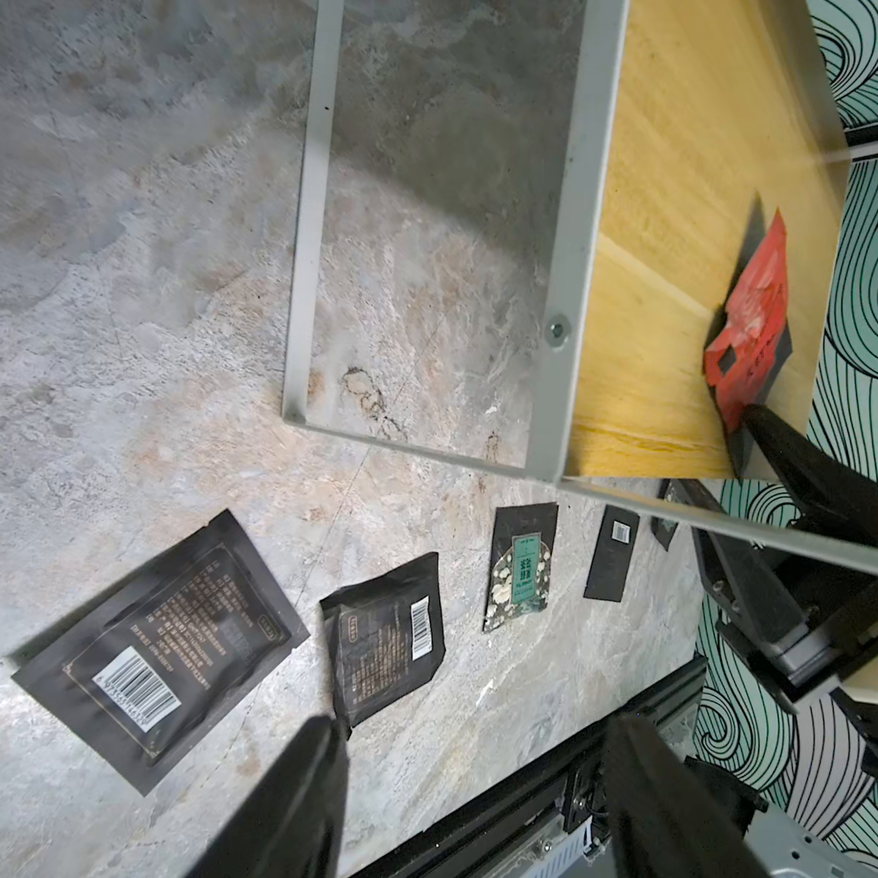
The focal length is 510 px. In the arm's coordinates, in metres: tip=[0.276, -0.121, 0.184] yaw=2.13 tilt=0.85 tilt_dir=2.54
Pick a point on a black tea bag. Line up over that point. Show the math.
Black tea bag: pixel (141, 677)
Going straight down, the gripper lands at: (173, 532)
Error right in the image ≈ -0.018 m
Error up in the image ≈ -0.055 m
Image right, in the arm's axes = (cos(yaw), sin(yaw)) = (cos(2.13), sin(2.13)) = (-0.531, 0.848)
Image up, in the arm's axes = (-sin(yaw), cos(yaw)) = (-0.848, -0.531)
Move = error right * image right + error up * image up = -0.018 * (-0.531, 0.848) + (-0.055) * (-0.848, -0.531) = (0.056, 0.014) m
Goal = tip + move = (0.276, -0.121) + (0.056, 0.014) = (0.332, -0.107) m
Distance to move = sqrt(0.056^2 + 0.014^2) = 0.058 m
Lined up before moving (within 0.02 m)? 0.058 >= 0.02, so no
